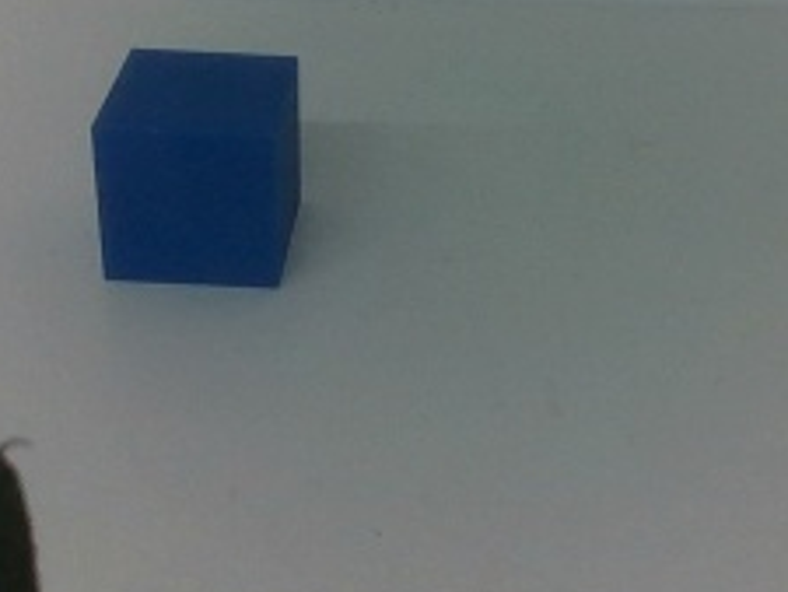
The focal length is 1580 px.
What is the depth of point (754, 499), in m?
0.39
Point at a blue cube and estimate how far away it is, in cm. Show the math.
Pixel: (197, 127)
Edge pixels: (196, 54), (196, 281)
Apparent size = 281 - 54 = 227 px
Real size: about 6.8 cm
Distance from the camera = focal length * real size / apparent size = 1580 * 6.8 / 227 = 47.3 cm
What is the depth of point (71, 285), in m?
0.46
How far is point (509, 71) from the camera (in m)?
0.58
